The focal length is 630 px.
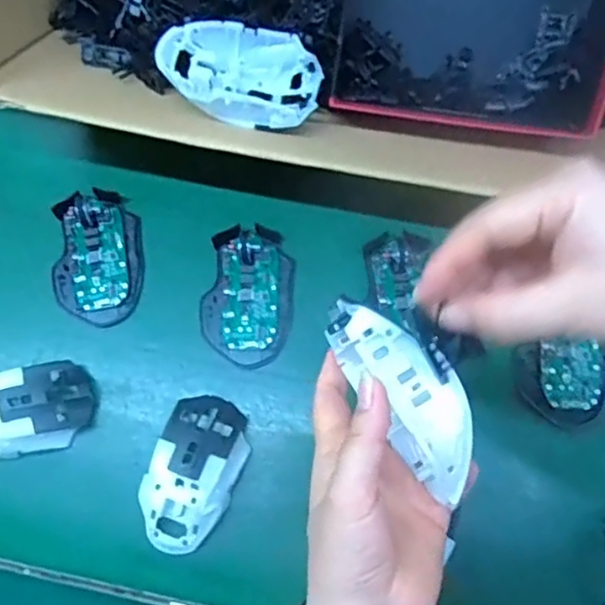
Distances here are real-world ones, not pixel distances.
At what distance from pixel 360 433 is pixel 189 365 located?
25.8 centimetres

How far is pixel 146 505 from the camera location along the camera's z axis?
1.528ft

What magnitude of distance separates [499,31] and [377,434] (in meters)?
0.36

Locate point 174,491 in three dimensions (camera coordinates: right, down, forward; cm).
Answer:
(-9.4, 13.8, 45.8)

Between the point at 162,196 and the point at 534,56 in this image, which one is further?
the point at 162,196

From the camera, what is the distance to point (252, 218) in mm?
538

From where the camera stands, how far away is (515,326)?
0.827 feet

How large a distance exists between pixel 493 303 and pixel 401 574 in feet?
0.44

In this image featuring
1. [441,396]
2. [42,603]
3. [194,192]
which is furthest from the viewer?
[194,192]

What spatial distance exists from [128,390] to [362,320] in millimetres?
278

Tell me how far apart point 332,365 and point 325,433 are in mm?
42

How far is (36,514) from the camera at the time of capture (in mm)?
490

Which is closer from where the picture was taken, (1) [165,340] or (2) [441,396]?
(2) [441,396]

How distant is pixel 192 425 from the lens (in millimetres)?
484

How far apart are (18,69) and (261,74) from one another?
1.031 ft

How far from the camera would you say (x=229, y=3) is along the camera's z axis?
18.33 inches

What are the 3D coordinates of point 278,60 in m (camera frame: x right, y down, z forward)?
(-0.017, -0.176, 0.457)

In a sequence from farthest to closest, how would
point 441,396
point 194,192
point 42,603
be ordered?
point 194,192, point 42,603, point 441,396

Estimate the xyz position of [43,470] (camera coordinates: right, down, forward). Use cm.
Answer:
(-20.5, 13.3, 49.5)

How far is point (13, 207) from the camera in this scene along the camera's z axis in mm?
550

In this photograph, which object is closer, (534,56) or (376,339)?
(376,339)

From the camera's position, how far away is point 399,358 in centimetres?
30.3

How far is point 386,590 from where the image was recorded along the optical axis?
0.915ft
